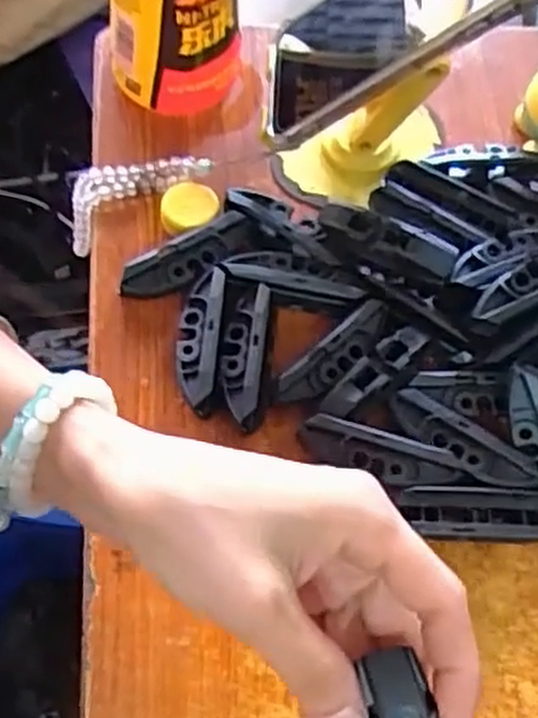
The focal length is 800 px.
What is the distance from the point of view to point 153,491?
23.5cm

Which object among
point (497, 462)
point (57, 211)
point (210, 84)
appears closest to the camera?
point (497, 462)

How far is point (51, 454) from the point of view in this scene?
25.9 centimetres

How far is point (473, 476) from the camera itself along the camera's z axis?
357 millimetres

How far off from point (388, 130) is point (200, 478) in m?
0.251

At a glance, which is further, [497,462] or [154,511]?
[497,462]

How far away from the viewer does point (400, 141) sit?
0.443m

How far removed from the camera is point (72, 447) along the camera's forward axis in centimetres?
25.2

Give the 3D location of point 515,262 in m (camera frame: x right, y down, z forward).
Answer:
(0.115, -0.045, 0.384)

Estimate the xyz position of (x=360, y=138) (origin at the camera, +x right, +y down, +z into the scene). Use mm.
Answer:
(48, -116, 428)

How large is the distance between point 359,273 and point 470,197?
0.078 metres

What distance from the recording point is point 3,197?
75.0 centimetres

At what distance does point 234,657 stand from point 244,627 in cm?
11.3

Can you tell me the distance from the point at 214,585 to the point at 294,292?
7.62 inches

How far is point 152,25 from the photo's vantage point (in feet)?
1.298

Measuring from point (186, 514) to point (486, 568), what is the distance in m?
0.181

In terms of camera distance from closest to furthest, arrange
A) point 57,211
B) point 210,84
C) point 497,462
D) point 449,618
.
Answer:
point 449,618 < point 497,462 < point 210,84 < point 57,211

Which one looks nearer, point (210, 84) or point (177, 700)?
point (177, 700)

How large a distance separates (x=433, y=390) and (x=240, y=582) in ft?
0.580

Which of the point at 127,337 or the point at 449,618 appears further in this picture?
the point at 127,337

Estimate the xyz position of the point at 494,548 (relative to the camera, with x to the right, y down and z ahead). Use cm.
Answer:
(9.9, 8.4, 36.1)

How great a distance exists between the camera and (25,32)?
0.741 m

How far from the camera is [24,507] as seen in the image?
282mm
